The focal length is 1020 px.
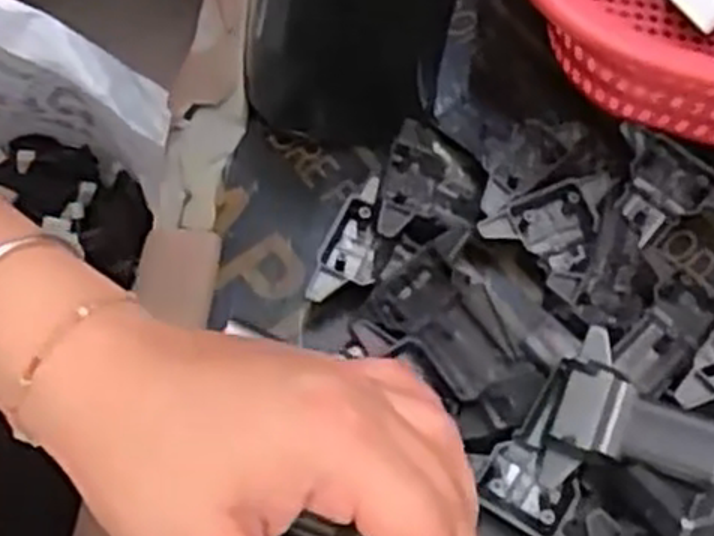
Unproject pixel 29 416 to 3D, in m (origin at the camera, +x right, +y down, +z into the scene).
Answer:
(-0.088, 0.039, 0.285)

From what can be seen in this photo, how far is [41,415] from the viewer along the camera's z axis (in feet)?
0.928

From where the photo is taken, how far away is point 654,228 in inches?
16.10

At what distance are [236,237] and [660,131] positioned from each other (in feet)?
0.600

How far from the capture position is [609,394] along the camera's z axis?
0.351 m

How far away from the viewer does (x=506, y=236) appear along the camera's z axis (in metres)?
0.406

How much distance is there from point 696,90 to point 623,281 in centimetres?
8.0

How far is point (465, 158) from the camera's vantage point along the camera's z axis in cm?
42.7

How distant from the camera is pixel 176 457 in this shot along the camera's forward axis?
0.888 ft

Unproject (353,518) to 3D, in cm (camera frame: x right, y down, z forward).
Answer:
(0.0, 6.5, 27.5)

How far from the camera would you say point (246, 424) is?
272mm

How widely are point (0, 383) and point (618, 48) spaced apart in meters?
0.226

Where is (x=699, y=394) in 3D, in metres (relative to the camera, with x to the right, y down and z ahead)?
(0.120, 0.043, 0.356)

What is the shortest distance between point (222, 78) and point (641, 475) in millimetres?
229

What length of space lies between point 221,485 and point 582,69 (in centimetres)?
23.1

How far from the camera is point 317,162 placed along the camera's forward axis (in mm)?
433

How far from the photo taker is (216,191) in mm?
427
